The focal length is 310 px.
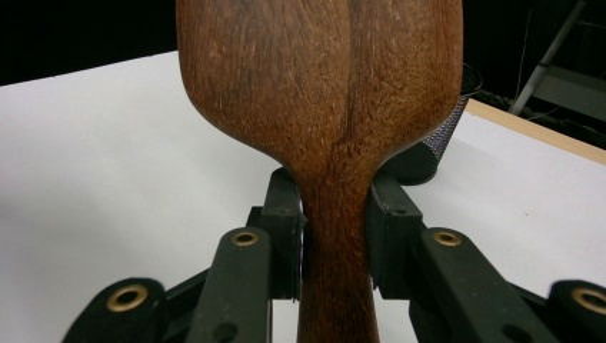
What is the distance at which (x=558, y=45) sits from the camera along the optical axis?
1.296 meters

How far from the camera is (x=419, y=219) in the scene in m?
0.070

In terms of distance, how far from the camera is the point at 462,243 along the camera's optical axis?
66 mm

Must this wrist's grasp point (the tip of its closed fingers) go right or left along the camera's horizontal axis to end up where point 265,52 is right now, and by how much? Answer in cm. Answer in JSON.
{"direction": "left", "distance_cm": 1.8}

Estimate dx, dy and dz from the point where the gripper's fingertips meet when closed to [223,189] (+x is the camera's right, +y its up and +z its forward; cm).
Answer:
(-7.7, -0.9, 15.6)

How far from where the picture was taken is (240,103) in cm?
8.3

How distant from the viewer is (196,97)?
8.5cm

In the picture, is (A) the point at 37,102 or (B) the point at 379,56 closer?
(B) the point at 379,56

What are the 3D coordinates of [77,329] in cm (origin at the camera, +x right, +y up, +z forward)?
(-3.5, -2.5, 4.9)

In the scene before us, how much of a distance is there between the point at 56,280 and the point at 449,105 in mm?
239

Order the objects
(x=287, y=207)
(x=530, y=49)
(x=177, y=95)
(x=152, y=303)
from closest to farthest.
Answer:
(x=152, y=303), (x=287, y=207), (x=177, y=95), (x=530, y=49)

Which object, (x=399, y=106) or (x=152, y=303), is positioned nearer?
(x=152, y=303)

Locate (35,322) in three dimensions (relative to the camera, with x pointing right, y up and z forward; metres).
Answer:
(-0.151, -0.085, 0.174)

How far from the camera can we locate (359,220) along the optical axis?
83 millimetres

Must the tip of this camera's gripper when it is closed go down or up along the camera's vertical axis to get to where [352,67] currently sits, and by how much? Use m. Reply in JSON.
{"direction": "up", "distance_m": 0.033}

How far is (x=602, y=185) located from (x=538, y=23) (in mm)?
1522

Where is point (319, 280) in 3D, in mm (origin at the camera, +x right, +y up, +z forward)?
(4, -28, 80)

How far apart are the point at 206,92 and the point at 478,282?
76mm

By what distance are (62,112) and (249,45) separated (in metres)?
0.356

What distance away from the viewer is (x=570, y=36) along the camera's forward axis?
4.237 ft

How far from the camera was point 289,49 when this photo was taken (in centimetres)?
8.0

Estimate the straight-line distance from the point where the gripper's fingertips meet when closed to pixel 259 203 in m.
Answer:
0.155

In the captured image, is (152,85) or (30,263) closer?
(30,263)

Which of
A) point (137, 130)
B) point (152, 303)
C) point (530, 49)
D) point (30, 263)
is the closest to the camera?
point (152, 303)

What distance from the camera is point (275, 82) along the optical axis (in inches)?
3.20

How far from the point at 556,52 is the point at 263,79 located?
173.1cm
